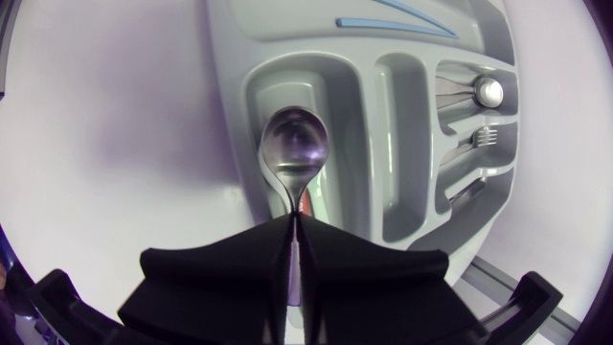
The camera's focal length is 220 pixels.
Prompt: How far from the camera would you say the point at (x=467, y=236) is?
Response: Approximately 18.3 centimeters.

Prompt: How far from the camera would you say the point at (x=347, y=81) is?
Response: Approximately 10.7 centimeters.

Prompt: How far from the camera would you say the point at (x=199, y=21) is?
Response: Approximately 10.2 centimeters.

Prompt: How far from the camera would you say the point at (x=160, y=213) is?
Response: Approximately 12.0 centimeters.

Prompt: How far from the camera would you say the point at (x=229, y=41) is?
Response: Approximately 8.4 centimeters.

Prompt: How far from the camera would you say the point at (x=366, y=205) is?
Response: Approximately 12.5 centimeters.

